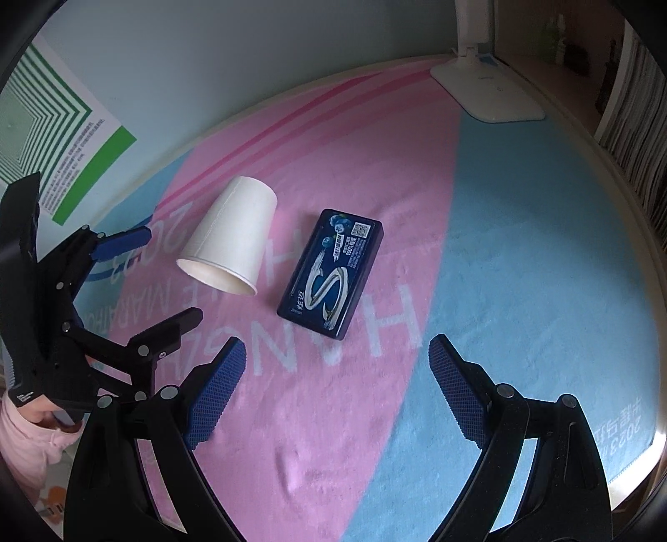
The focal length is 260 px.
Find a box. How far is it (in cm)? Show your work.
Location: (332, 268)
Opposite edges: (308, 329), (354, 215)
Apparent span = √((354 - 308)² + (329 - 215)²) = 123 px
Real span ≈ 8.9 cm
Depth = focal length × real span / apparent span = 260 × 8.9 / 123 = 18.8 cm
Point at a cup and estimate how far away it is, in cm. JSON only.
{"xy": [230, 242], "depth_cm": 17.2}
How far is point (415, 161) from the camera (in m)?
0.217
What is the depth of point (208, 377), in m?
0.078
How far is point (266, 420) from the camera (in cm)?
17.3
